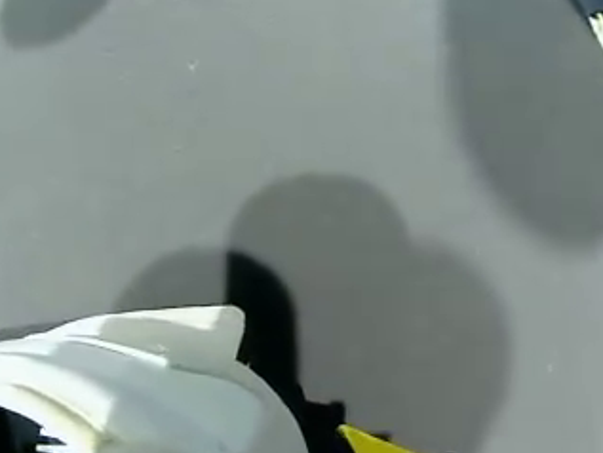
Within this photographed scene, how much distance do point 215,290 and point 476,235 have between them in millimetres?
111

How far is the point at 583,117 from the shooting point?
181 mm

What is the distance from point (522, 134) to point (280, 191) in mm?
122

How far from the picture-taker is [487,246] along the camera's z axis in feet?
0.531

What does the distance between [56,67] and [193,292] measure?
13.0 cm

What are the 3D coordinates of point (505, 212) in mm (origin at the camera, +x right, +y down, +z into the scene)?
(91, -9, 165)

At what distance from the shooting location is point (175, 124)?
6.22 inches

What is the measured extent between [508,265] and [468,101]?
7.7cm

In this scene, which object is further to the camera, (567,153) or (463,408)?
(567,153)

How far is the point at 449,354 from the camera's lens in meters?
0.153

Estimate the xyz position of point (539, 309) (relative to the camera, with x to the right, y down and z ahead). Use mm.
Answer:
(110, 34, 160)

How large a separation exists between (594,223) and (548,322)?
0.201 ft

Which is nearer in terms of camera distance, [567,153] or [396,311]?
[396,311]

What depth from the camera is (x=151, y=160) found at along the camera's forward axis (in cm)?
15.5

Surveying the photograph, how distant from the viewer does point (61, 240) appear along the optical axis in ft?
0.478

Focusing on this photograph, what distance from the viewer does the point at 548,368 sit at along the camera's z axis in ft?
0.512

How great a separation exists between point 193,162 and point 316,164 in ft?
0.161

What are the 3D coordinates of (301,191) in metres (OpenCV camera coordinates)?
(0.000, -0.014, 0.158)

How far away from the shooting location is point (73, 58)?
0.524ft

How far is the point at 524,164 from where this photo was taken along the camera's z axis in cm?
17.0
